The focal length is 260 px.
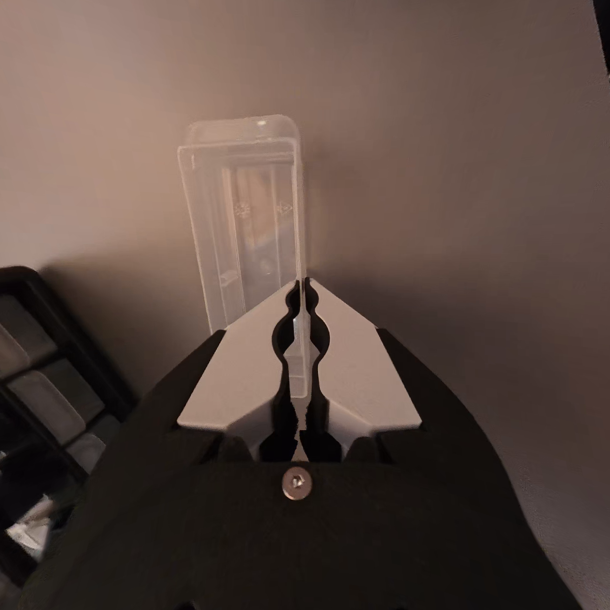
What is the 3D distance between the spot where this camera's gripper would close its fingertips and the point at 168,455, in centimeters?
11.0

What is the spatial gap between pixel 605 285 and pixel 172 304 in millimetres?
278

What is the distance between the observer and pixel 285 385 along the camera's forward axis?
7.4cm

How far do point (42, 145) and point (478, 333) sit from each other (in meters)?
0.318

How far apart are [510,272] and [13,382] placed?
32.7 centimetres

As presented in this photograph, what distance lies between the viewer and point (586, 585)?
0.716 ft

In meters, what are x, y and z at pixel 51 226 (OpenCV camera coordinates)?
(-0.192, -0.060, 0.195)

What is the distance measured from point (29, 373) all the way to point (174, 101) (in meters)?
0.206

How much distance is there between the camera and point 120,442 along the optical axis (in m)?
0.061

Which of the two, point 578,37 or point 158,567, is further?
point 578,37

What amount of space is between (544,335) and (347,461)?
173 mm

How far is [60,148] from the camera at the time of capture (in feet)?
0.568

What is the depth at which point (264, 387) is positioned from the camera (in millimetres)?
74

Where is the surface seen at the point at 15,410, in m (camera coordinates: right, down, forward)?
(-0.193, 0.070, 0.170)

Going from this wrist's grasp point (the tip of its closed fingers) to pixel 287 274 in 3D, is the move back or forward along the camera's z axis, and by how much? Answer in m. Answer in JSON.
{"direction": "forward", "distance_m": 0.020}

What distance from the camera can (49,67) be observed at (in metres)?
0.157

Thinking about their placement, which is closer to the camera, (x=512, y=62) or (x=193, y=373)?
(x=193, y=373)

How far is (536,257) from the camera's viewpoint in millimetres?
146

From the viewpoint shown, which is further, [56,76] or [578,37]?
[56,76]

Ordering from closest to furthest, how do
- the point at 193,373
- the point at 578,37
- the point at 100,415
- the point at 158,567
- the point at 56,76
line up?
the point at 158,567
the point at 193,373
the point at 578,37
the point at 56,76
the point at 100,415

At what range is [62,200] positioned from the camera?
186 mm

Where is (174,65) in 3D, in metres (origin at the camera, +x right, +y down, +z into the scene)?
(-0.074, -0.136, 0.146)

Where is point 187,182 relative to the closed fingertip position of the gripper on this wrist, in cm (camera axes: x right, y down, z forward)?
(-7.4, -6.3, 0.9)

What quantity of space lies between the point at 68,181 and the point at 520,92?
0.277 m

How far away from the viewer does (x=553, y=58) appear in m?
0.118

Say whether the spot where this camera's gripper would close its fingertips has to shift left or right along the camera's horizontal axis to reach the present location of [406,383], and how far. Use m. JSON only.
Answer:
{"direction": "right", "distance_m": 0.030}

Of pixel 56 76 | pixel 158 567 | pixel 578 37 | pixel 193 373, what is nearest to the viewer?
pixel 158 567
